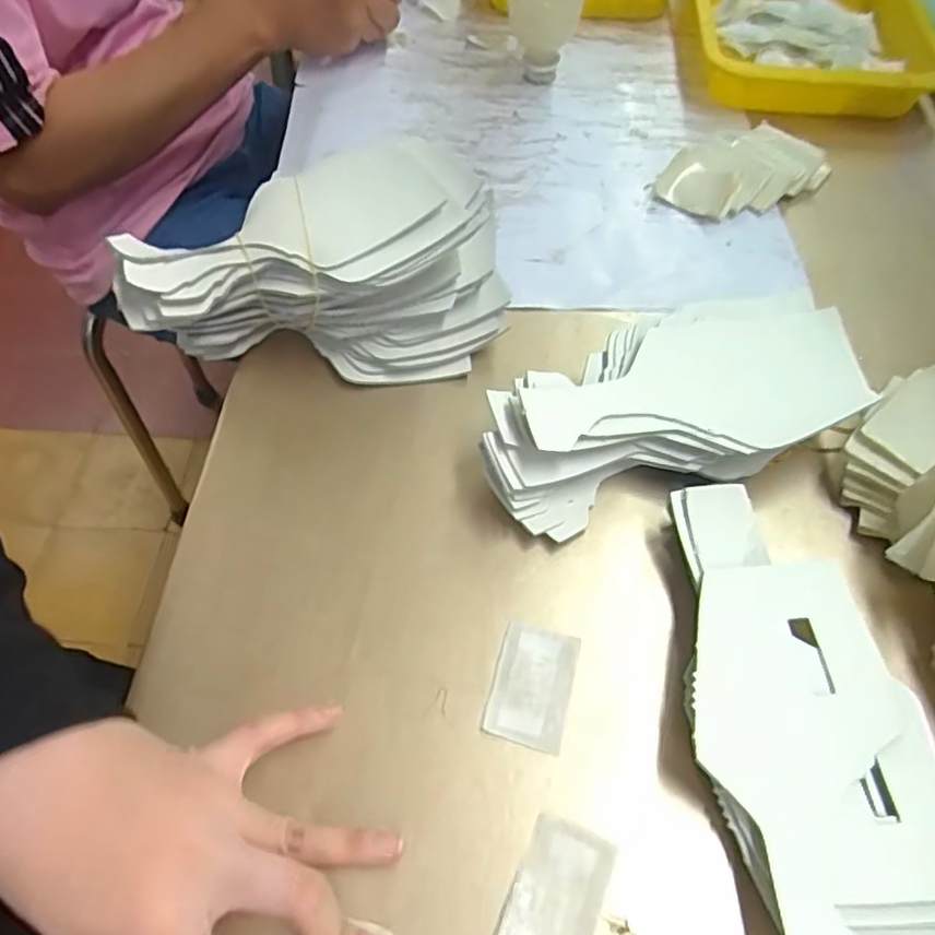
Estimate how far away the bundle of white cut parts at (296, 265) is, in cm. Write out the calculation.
Edge pixels: (118, 305), (495, 239)
Physical size ≈ 23.5 cm
Apparent size = √((495 − 118)² + (305 − 239)²) = 383 px
Focal length ≈ 680 px
Distance = focal length × physical size / apparent size = 680 × 23.5 / 383 = 41.7 cm
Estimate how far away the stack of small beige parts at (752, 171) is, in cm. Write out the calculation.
Edge pixels: (654, 196), (825, 153)
Physical size ≈ 13.1 cm
Apparent size = √((825 − 654)² + (196 − 153)²) = 176 px
Distance = focal length × physical size / apparent size = 680 × 13.1 / 176 = 50.6 cm
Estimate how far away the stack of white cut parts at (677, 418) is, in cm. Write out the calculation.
Edge pixels: (485, 473), (849, 344)
Physical size ≈ 21.1 cm
Apparent size = √((849 − 485)² + (473 − 344)²) = 386 px
Distance = focal length × physical size / apparent size = 680 × 21.1 / 386 = 37.2 cm
